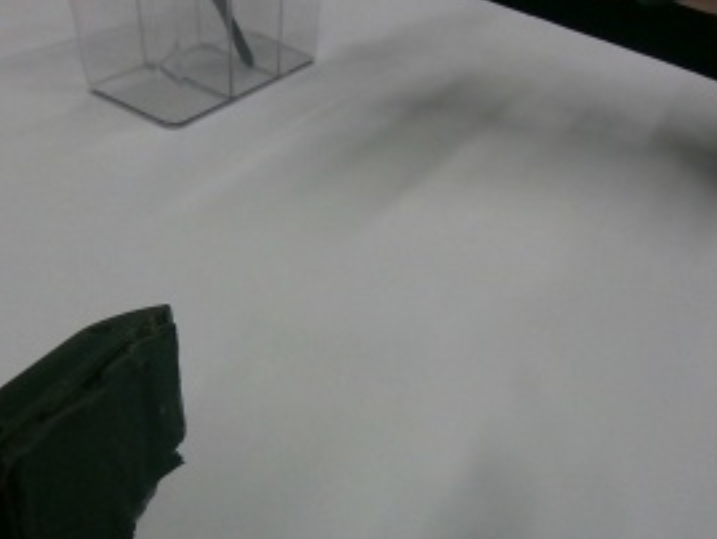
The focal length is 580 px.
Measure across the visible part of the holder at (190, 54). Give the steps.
True size ≈ 12.9 cm
Edges: (83, 60), (313, 60)
Apparent size = 313 - 83 = 230 px
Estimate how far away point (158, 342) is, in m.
0.08
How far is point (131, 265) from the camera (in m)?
0.21
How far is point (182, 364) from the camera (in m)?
0.19
